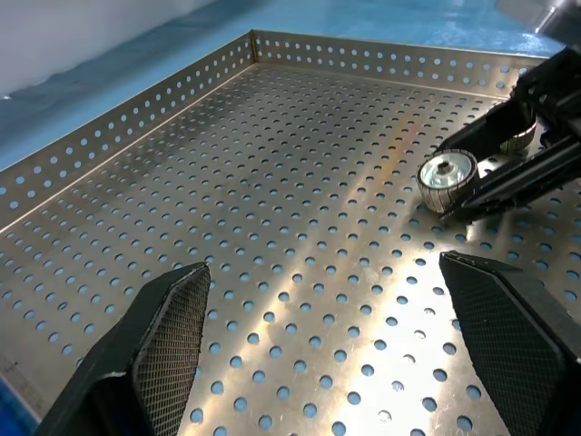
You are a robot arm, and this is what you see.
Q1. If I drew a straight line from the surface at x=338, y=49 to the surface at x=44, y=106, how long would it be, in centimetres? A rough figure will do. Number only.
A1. 39

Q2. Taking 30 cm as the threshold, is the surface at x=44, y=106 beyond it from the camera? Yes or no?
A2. yes

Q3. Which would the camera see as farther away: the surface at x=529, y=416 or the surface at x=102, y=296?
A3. surface at x=102, y=296

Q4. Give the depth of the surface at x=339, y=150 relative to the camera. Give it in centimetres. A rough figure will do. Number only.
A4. 31

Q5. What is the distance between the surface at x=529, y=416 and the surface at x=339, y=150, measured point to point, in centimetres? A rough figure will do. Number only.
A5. 27

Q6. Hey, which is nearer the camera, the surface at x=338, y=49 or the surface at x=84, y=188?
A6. surface at x=84, y=188

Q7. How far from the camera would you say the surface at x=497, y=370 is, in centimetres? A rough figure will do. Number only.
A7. 8

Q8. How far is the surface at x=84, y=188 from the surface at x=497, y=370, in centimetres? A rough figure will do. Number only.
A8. 34

